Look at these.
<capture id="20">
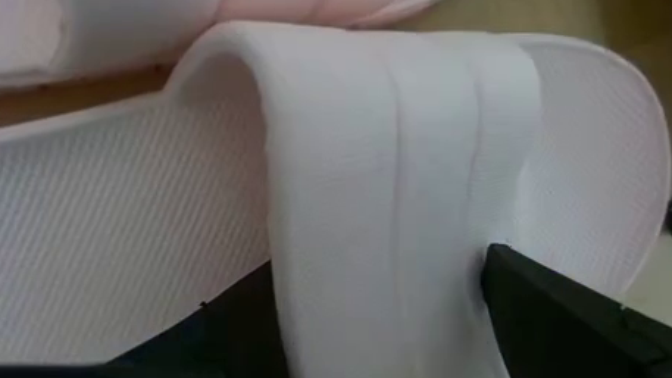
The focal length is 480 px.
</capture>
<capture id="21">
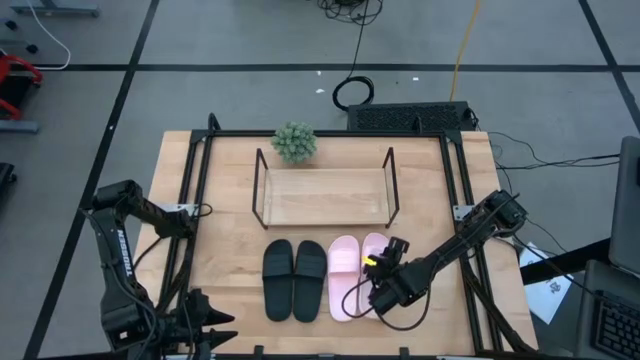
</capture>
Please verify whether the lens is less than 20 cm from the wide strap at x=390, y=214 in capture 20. yes
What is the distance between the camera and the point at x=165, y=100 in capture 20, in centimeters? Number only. 9.6
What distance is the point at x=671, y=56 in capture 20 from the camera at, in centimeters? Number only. 17.4
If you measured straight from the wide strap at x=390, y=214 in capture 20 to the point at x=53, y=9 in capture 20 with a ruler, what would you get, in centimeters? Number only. 7.4
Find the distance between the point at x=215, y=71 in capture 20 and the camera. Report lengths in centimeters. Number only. 9.1
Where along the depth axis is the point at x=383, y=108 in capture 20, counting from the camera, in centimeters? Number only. 8.4
